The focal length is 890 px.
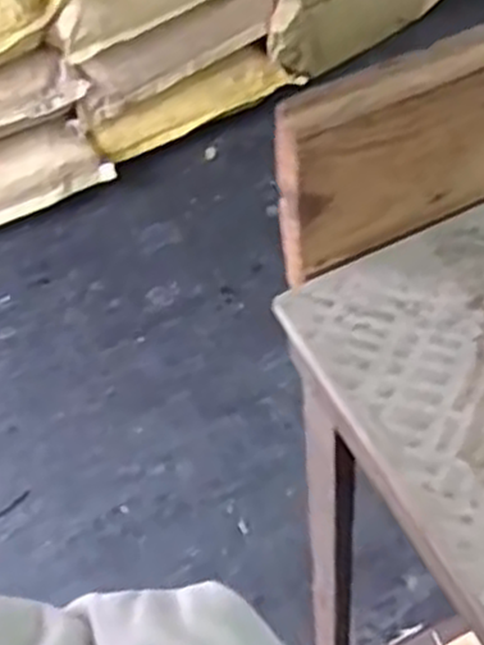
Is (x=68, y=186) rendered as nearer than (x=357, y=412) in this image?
No

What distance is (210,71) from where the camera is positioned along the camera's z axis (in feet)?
4.800

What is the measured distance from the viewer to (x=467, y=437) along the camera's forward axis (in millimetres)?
367

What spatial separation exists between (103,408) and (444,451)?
3.128 ft

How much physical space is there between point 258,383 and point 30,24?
600 millimetres

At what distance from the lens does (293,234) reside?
0.402 metres

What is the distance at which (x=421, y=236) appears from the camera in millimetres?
432

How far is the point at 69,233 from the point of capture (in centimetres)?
143.4

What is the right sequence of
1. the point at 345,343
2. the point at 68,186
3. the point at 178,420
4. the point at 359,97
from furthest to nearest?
the point at 68,186 → the point at 178,420 → the point at 345,343 → the point at 359,97

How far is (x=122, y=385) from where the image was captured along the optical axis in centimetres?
128.4

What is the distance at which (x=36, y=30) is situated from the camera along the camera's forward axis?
1.249 meters

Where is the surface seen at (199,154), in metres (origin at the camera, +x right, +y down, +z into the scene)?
(-0.075, -0.296, 1.545)

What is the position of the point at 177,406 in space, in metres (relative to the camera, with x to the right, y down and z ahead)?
(-0.089, 0.114, 1.255)

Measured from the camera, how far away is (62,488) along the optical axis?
47.07 inches

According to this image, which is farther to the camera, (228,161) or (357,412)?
(228,161)

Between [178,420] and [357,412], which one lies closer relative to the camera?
[357,412]

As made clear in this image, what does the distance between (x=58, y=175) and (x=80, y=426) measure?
40.4 cm

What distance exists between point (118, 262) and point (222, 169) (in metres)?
0.258

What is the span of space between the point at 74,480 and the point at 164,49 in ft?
2.195

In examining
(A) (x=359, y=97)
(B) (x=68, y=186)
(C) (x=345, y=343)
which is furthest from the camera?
(B) (x=68, y=186)

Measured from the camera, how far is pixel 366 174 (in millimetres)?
383

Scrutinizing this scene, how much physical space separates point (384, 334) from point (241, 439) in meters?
0.838

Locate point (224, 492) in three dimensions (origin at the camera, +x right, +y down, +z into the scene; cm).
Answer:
(-2.2, 21.8, 118.6)
